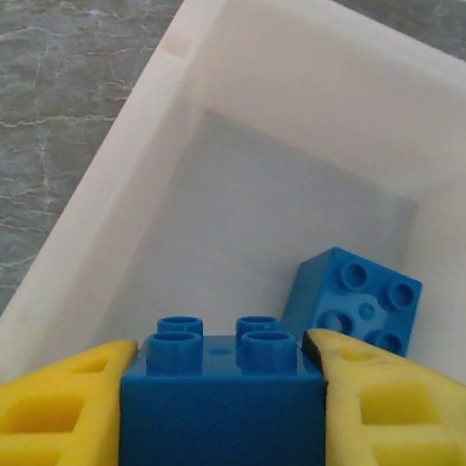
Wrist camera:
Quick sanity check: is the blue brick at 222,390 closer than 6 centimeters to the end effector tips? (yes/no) yes
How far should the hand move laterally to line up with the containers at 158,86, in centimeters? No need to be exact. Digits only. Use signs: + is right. -2
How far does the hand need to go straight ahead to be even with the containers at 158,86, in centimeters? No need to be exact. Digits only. 5
